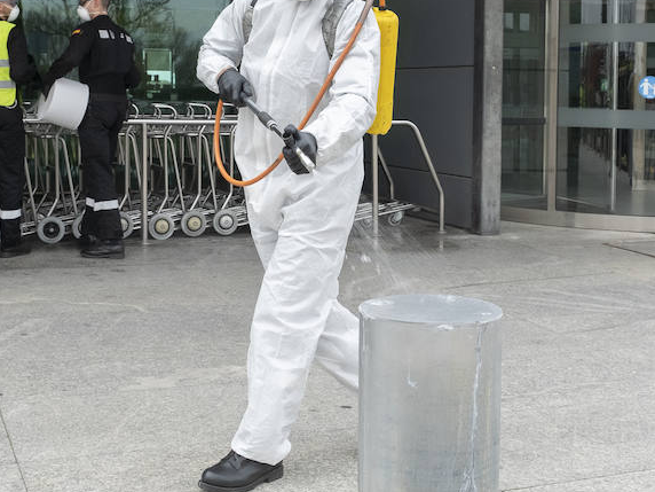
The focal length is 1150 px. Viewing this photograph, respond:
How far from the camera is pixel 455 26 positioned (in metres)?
9.97

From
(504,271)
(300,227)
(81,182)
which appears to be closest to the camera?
(300,227)

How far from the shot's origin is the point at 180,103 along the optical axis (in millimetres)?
11435

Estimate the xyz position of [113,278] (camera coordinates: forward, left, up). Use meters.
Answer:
(7.52, 1.40, -0.21)

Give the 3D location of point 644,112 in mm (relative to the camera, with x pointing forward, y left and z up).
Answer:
(9644, -2666, 1120)

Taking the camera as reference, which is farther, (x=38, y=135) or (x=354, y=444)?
(x=38, y=135)

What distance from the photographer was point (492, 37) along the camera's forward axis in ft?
31.0

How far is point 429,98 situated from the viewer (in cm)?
1055

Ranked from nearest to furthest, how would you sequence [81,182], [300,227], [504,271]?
[300,227] < [504,271] < [81,182]

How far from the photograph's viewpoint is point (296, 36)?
378 cm

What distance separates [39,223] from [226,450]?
5190 millimetres

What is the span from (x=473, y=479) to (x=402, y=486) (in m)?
0.14

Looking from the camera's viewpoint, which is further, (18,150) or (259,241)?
(18,150)

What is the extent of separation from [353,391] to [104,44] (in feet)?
14.7

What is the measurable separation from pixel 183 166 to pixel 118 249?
6.06 feet

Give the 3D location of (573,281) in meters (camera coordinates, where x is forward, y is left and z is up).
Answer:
(7.45, -1.59, -0.23)

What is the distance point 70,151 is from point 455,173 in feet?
11.8

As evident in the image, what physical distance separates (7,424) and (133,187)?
21.7 feet

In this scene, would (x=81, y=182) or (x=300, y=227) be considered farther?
(x=81, y=182)

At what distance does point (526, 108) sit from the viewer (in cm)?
1023

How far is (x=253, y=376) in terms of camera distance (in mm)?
3691

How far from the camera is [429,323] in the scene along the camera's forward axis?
7.42ft

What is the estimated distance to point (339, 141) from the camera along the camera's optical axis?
140 inches
